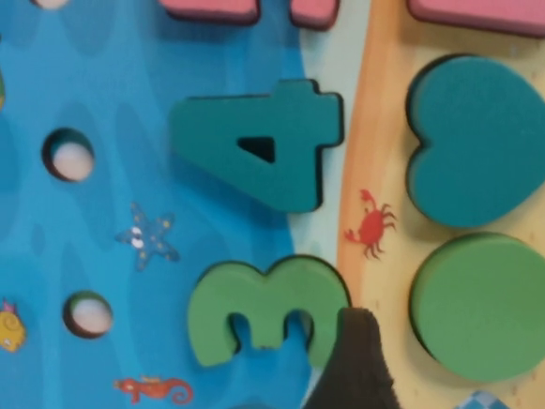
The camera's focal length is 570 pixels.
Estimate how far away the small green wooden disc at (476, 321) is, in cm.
13.0
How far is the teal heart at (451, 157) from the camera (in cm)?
11.9
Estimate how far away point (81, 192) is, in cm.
13.6
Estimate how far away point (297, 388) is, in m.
0.141
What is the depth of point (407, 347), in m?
0.139
